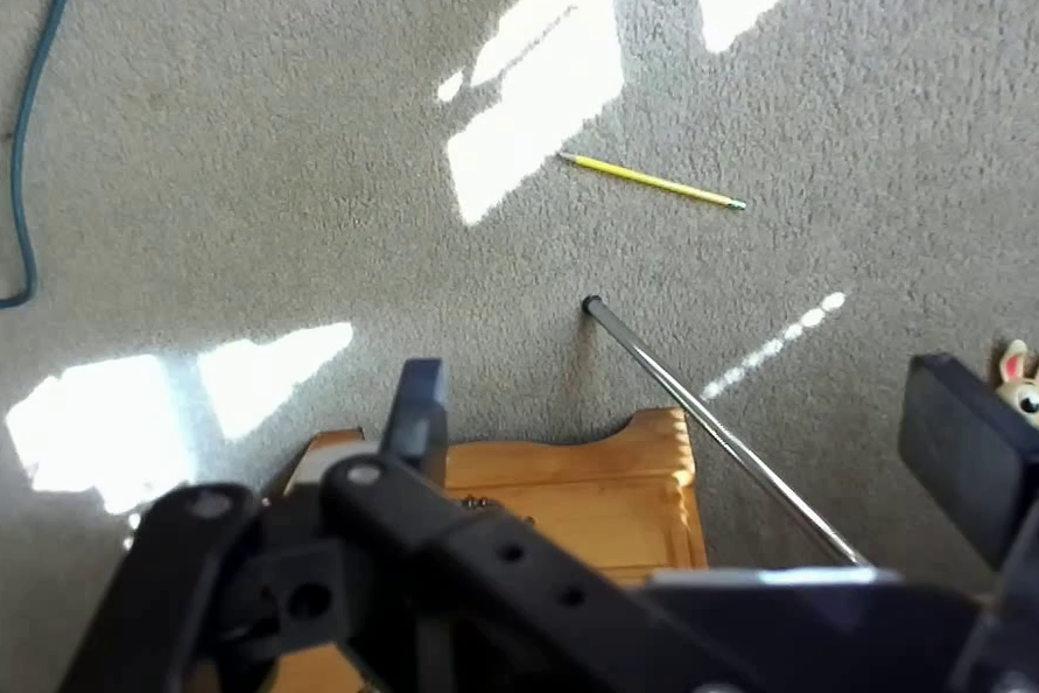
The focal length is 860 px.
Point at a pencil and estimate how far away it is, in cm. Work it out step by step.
Location: (648, 180)
Edge pixels: (556, 154), (745, 207)
Apparent span = √((745 − 556)² + (207 − 154)²) = 196 px
True span ≈ 17.2 cm
Distance from the camera = focal length × true span ÷ apparent span = 860 × 17.2 ÷ 196 = 75.5 cm
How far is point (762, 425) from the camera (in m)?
0.832
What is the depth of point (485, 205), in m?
0.777
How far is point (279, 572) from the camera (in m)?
0.111
